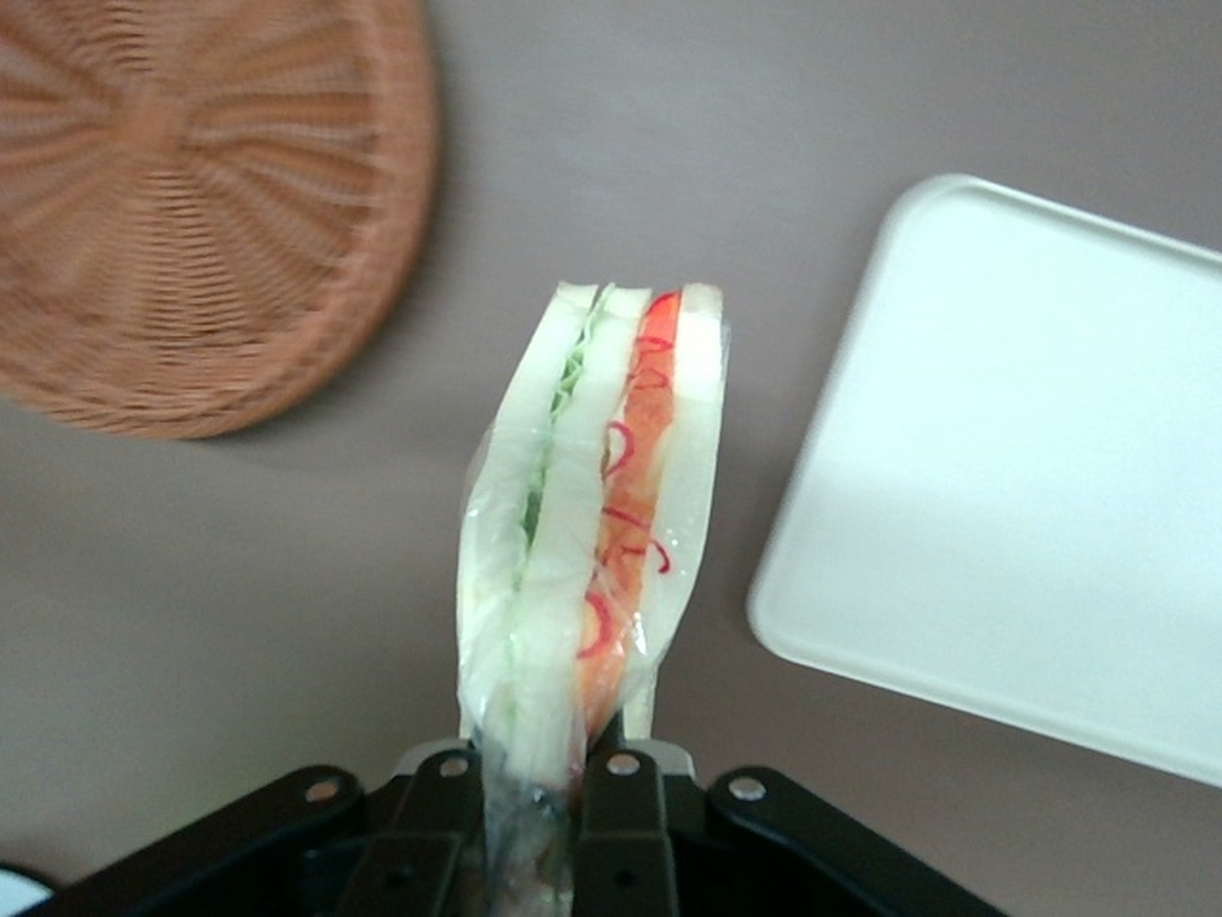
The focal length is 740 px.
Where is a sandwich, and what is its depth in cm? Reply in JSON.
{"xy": [598, 528], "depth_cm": 13.9}
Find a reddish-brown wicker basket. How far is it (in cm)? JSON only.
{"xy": [182, 201], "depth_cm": 36.9}
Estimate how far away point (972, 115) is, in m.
0.351
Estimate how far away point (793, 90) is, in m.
0.353
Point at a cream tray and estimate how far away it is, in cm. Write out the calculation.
Pixel: (1033, 459)
Opposite edges: (978, 714), (1122, 223)
Size in pixels = √((1122 - 978)² + (714 - 223)²) = 512 px
Physical size ≈ 27.3 cm
Distance = focal length · physical size / size in pixels = 740 · 27.3 / 512 = 39.5 cm
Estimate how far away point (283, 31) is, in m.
0.344
